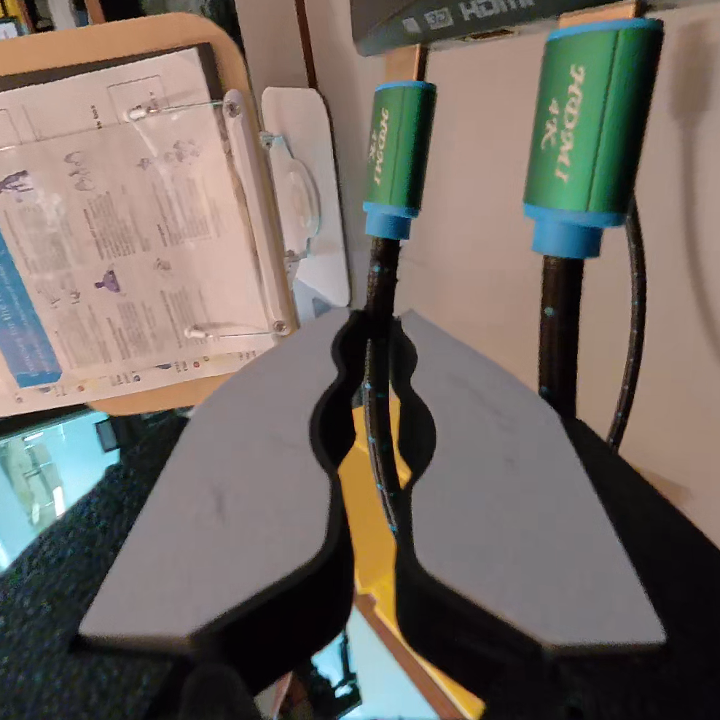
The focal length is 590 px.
How much more depth does the spot at 487,58 have than the spot at 165,608 (inches)? 11.8 inches.
How far from the camera would you say the spot at 235,538 is (inches)? 2.9 inches.
Is the spot at 149,558 in excess of 5 inches from the lens? (Y/N) N.
depth check: the spot at 520,171 beyond the spot at 20,272? (Y/N) N.
